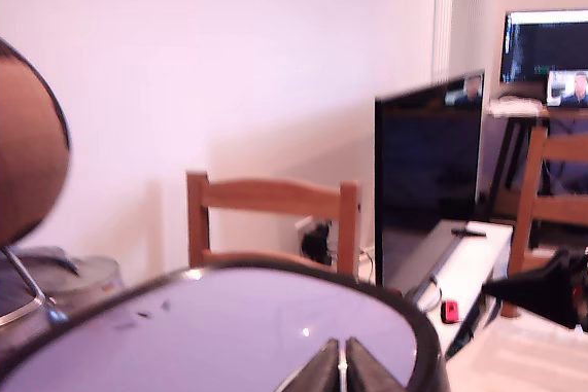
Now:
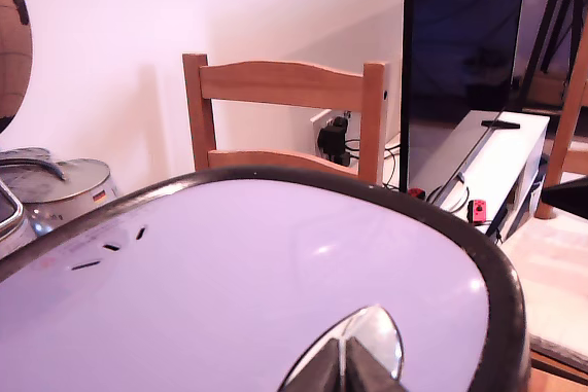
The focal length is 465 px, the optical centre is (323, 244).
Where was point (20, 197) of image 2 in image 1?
[40, 286]
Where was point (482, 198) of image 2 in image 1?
[454, 298]
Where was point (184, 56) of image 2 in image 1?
[188, 172]
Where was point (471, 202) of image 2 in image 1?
[443, 302]
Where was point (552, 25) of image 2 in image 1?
[511, 149]
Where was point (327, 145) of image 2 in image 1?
[310, 248]
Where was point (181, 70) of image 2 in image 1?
[184, 183]
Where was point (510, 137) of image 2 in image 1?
[477, 244]
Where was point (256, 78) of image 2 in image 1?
[249, 191]
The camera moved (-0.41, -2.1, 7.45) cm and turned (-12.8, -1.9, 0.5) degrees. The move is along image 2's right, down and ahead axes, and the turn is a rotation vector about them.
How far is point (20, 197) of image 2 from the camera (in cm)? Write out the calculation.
Match in image 1: (40, 286)
Lens distortion: small
Without the rotation = (40, 286) rotated by (12.8, 1.9, -0.5) degrees = (60, 184)
Disparity in x = 60 - 20 = 40 px
Pixels from centre = 60 - 323 = -263 px
Depth = (focal length × move right - pixels from centre × move ahead) / disparity = (465 × (-0.41) - (-263) × 7.45) / 40 = (-190.65 - (-1959.35)) / 40 = 1768.7 / 40 = 44.2 cm
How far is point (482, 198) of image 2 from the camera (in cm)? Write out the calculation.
Match in image 1: (454, 298)
Lens distortion: small
Without the rotation = (454, 298) rotated by (12.8, 1.9, -0.5) degrees = (471, 192)
Disparity in x = 471 - 482 = -11 px
Pixels from centre = 471 - 323 = 148 px
Depth = (focal length × move right - pixels from centre × move ahead) / disparity = (465 × (-0.41) - 148 × 7.45) / (-11) = (-190.65 - 1102.6) / (-11) = -1293.25 / (-11) = 117.6 cm
